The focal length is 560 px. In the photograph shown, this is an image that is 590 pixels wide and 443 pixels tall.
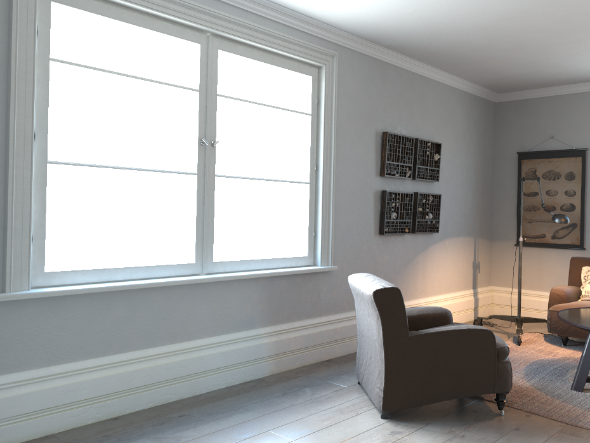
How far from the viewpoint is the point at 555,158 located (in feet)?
21.2

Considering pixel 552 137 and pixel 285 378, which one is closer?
pixel 285 378

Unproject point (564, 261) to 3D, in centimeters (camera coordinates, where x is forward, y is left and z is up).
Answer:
(644, -309, -46)

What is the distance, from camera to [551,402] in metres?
3.70

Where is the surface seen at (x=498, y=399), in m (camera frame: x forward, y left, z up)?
(3.48, -1.25, -1.10)

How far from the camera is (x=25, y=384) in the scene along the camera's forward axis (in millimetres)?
2944

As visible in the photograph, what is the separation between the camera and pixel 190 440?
2990mm

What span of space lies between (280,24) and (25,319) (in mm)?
2709

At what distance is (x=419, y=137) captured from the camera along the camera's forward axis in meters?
5.72

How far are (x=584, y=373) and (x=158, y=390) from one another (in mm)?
2899

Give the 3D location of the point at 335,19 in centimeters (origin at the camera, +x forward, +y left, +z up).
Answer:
(439, -32, 159)

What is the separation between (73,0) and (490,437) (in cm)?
335

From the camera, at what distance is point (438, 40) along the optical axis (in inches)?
191

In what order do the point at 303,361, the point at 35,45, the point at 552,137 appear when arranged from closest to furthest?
the point at 35,45 < the point at 303,361 < the point at 552,137

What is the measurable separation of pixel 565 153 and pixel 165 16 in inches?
192

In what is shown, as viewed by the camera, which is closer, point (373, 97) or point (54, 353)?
point (54, 353)

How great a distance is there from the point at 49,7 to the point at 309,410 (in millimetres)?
2753

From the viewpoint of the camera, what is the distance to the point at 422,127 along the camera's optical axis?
5758mm

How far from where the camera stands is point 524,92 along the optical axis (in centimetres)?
669

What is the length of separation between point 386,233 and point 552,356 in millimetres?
1787

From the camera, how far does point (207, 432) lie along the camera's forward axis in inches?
122

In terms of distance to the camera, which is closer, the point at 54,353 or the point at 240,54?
the point at 54,353

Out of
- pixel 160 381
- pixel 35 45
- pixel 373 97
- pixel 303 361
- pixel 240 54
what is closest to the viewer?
pixel 35 45
